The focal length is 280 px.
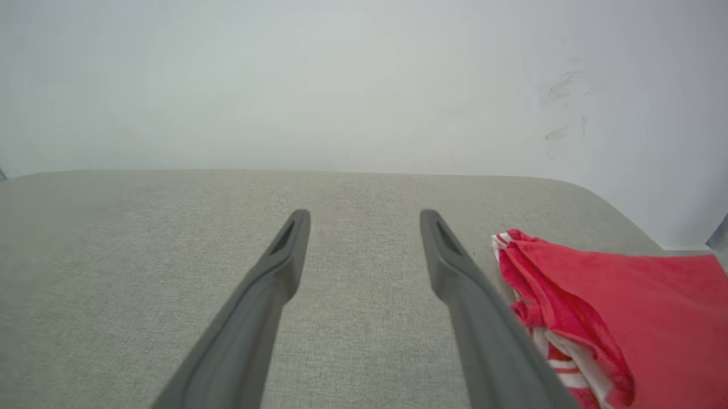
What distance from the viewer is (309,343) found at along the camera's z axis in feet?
0.678

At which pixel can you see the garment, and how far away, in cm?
(625, 295), 19.9 cm

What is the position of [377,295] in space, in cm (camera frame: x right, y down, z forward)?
(1.3, 8.2, 24.1)

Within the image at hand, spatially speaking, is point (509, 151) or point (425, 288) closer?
point (425, 288)

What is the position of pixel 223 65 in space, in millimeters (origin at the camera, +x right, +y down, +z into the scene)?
(-280, -273, 553)

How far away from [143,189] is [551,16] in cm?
73.3

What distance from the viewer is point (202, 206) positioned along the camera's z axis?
36.4 cm

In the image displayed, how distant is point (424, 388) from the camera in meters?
0.183

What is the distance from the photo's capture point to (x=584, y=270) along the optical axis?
0.731 ft

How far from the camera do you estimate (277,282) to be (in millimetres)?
78

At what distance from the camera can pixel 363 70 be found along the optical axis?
1.764 ft

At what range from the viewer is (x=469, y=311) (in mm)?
70

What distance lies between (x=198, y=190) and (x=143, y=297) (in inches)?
7.91

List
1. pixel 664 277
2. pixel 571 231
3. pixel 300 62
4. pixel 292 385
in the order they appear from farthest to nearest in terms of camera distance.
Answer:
pixel 300 62, pixel 571 231, pixel 664 277, pixel 292 385

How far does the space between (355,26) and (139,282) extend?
50.6 centimetres

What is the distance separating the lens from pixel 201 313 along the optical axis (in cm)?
22.6

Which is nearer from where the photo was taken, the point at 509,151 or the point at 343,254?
the point at 343,254

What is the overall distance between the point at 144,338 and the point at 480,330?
254 mm
